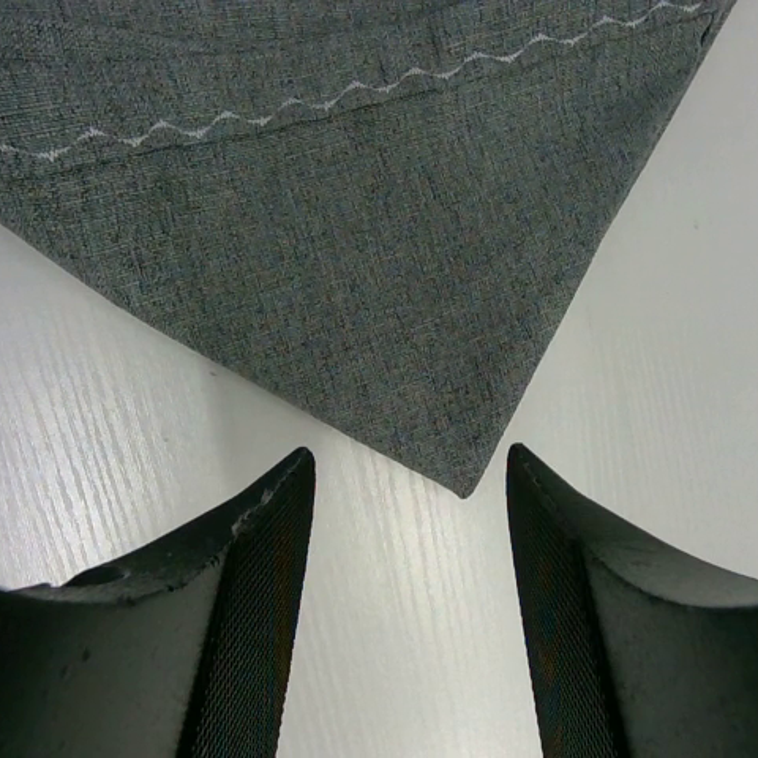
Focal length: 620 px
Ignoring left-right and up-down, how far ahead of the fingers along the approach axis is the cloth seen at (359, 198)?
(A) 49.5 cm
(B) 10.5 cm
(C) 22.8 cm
B

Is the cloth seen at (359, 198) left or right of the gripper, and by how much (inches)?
left 0.6 in

